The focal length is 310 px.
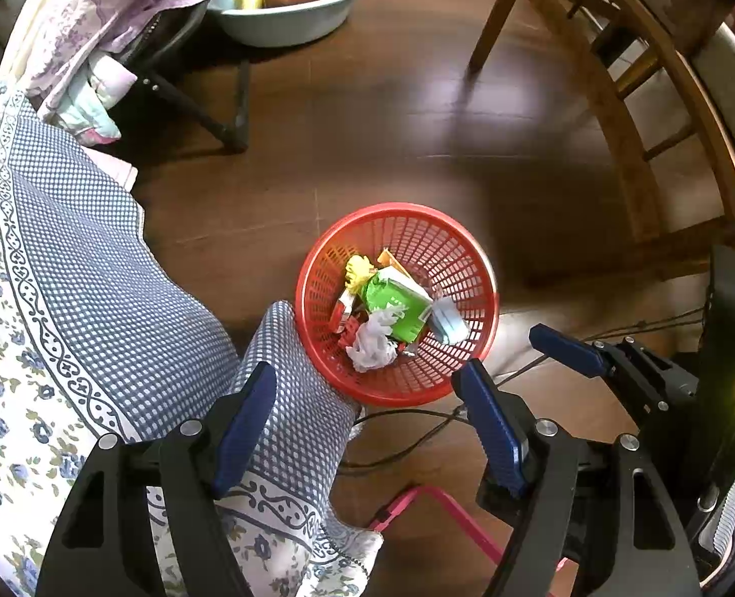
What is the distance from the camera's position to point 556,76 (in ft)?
1.771

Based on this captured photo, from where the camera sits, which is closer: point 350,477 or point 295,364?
point 295,364

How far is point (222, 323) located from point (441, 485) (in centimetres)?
46.5

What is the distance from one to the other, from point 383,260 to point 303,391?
0.221m

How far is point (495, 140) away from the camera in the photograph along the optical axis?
514 millimetres

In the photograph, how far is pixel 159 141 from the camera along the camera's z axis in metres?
0.485

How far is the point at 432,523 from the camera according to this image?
0.446m

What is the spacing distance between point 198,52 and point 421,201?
2.227 ft

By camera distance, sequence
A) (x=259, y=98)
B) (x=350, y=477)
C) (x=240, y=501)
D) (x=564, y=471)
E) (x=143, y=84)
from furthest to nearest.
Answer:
(x=259, y=98)
(x=350, y=477)
(x=143, y=84)
(x=240, y=501)
(x=564, y=471)

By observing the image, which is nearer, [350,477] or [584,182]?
[350,477]

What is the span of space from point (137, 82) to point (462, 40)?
0.703 metres

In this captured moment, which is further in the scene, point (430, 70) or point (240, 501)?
point (430, 70)

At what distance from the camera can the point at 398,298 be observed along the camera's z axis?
343 mm

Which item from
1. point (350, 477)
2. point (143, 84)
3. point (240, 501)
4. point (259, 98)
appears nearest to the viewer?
point (240, 501)

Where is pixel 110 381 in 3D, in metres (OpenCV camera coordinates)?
(-0.144, 0.049, 0.125)

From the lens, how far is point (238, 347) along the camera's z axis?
471 millimetres

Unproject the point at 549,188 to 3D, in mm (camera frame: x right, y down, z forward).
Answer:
(361, -213, 511)

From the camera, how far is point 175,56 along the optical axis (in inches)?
19.59

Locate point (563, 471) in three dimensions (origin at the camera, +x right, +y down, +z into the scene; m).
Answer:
(0.049, 0.045, 0.058)

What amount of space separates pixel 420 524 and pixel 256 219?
60.6 centimetres

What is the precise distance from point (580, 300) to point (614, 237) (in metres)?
0.187

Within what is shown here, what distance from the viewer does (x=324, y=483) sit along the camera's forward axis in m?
0.165

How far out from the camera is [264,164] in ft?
1.617
